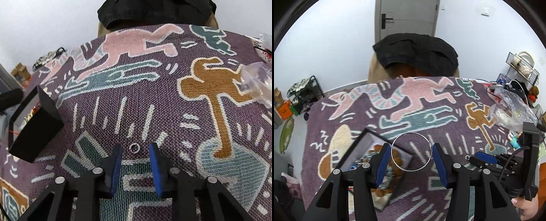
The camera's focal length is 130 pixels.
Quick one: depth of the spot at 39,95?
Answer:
17.2 cm
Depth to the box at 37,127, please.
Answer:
15.5 cm
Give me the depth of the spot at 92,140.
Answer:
16.7 cm
